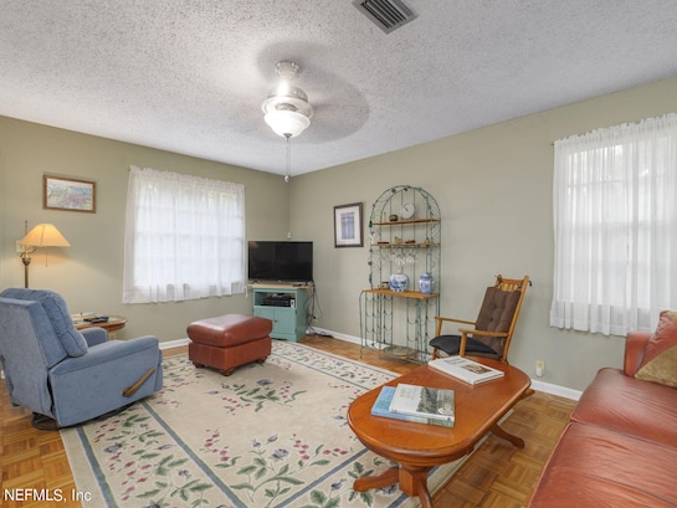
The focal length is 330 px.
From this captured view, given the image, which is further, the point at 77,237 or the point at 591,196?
the point at 77,237

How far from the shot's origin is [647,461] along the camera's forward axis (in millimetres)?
1140

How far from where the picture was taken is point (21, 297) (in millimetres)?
2334

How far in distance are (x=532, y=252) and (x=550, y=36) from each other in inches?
69.6

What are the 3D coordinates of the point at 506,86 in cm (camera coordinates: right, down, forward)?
(131, -130, 249)

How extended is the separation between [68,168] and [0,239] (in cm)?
92

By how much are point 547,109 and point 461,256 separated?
1.56 metres

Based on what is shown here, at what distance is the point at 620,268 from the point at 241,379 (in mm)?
3398

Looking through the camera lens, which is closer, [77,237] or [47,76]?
[47,76]

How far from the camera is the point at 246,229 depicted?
5.04 metres

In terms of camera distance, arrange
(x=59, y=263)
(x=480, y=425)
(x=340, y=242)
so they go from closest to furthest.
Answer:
1. (x=480, y=425)
2. (x=59, y=263)
3. (x=340, y=242)

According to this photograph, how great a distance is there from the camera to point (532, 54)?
2081 millimetres

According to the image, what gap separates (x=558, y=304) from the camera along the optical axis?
9.13 feet

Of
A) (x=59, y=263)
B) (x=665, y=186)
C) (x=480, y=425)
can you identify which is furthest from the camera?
(x=59, y=263)

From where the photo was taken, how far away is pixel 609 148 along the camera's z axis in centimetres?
254

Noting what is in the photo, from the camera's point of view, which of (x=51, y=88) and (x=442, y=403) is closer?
(x=442, y=403)

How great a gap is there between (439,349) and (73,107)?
12.7 ft

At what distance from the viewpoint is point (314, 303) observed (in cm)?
517

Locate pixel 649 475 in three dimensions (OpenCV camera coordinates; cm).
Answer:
(106, 75, 107)

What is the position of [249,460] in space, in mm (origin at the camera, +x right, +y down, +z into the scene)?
(-521, 1213, 1946)

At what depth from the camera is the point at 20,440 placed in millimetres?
2196

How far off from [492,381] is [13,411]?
3.51 metres

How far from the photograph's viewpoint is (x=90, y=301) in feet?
12.2
